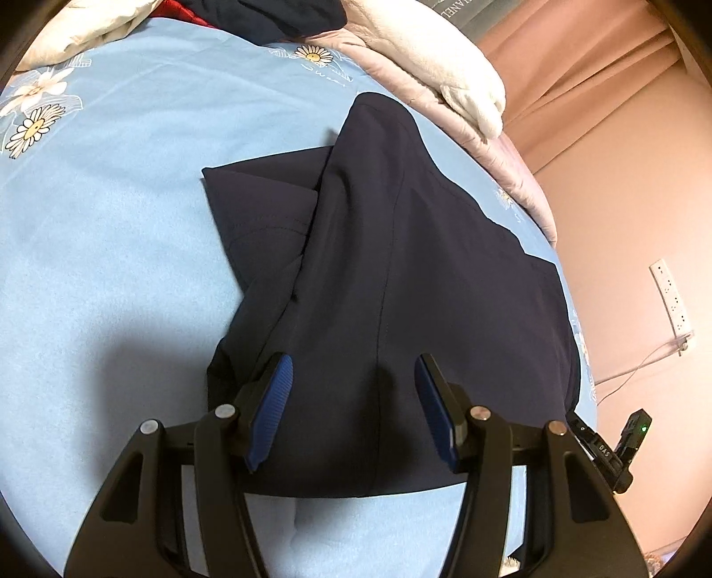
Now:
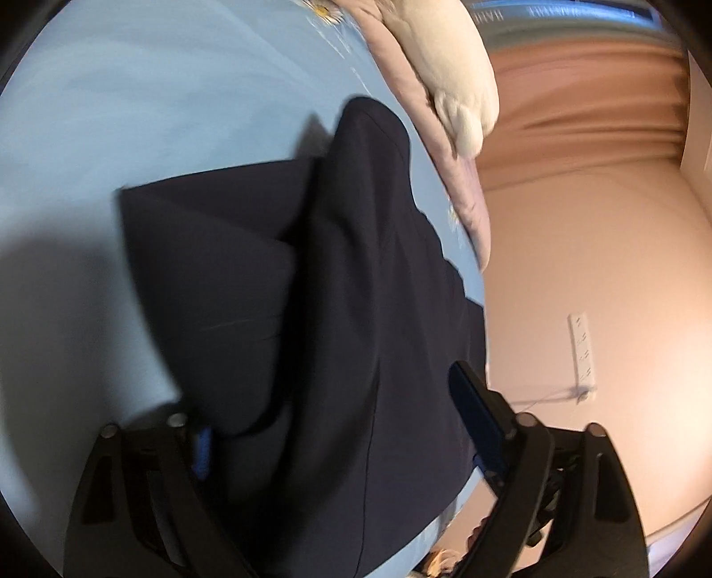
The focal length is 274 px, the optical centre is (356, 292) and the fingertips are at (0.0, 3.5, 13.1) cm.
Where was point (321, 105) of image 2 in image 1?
[333, 121]
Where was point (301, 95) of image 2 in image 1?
[316, 118]
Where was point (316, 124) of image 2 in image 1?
[332, 134]
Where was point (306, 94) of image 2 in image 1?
[320, 117]
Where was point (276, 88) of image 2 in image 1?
[294, 117]
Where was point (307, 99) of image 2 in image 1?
[321, 119]
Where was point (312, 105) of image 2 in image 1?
[326, 123]
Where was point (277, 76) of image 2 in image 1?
[293, 110]
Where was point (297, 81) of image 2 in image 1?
[310, 110]
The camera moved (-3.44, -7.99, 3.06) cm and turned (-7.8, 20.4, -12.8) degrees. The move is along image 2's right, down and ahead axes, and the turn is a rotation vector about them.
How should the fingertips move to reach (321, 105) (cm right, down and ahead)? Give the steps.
Same point in image 1: (333, 121)
Lens distortion: significant, but it mostly cancels in the depth
With the camera's turn undone = (333, 121) rotated by (7.8, -20.4, 12.8) degrees = (272, 34)
Parallax in y = 34 − 105 = -71 px
Pixels from centre = 34 − 292 = -258 px
Depth = (focal length × move down − pixels from centre × move ahead) / parallax = (274 × (-7.99) − (-258) × 3.06) / (-71) = (-2189.26 − (-789.48)) / (-71) = -1399.78 / (-71) = 19.7 cm
Right of the camera ≈ -3.1 cm
Down from the camera ≈ -16.3 cm
From the fingertips = (right, down, depth) − fingertips = (-3.1, -16.3, 19.7) − (0.0, 3.5, 13.1) = (-3.1, -19.8, 6.6) cm
Would the fingertips close on that exact spot? no
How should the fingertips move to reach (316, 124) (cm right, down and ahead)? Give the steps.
Same point in image 1: (332, 134)
Lens distortion: too large to triangulate
Depth by eye ≈ 18.1 cm
Right of the camera ≈ -3.1 cm
Down from the camera ≈ -12.9 cm
From the fingertips = (right, down, depth) − fingertips = (-3.1, -12.9, 18.1) − (0.0, 3.5, 13.1) = (-3.1, -16.4, 5.0) cm
Would the fingertips close on that exact spot? no
